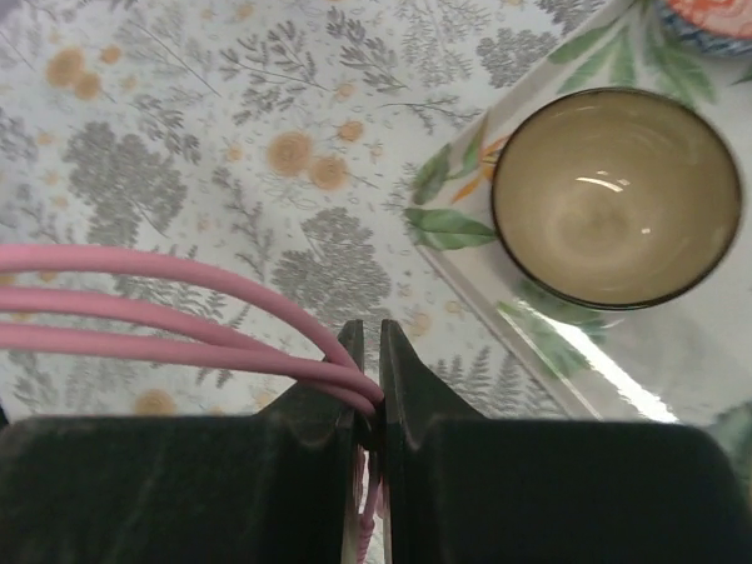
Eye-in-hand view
**Question:** Would the patterned mug need to be nudged right or left to be horizontally centred in the image?
**Answer:** left

**Question:** When the patterned mug is moved to the tan bowl at (x=618, y=189), is the motion up or down in the image?
**Answer:** down

**Question:** What displacement of the tan bowl at (x=618, y=189), in camera-frame left/right, up/down and forward/back, would make it coincide with the white tray at (x=687, y=358)? Give it in centimetres.
**Answer:** 3.7 right, then 10.7 down, then 1.3 back

**Question:** Is 20 centimetres forward too short, in the sense that the gripper's fingertips would stop short of the patterned mug? (yes/no)
**Answer:** yes

